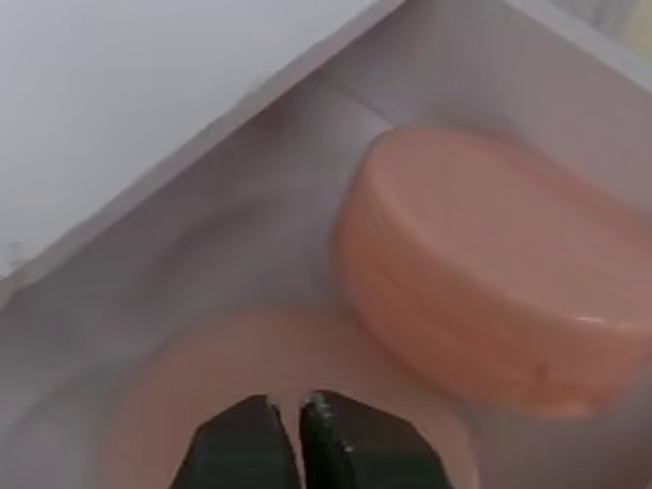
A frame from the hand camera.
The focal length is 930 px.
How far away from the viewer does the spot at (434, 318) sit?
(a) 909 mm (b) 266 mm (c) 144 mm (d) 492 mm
(c) 144 mm

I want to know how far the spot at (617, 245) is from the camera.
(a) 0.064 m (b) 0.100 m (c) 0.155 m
(c) 0.155 m

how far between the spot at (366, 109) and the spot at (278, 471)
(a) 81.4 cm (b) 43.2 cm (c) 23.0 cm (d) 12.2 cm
(d) 12.2 cm

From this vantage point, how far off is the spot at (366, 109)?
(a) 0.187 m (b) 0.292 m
(a) 0.187 m

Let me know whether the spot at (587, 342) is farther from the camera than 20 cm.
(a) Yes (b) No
(b) No

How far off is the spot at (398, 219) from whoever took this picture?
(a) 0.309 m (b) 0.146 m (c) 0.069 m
(b) 0.146 m

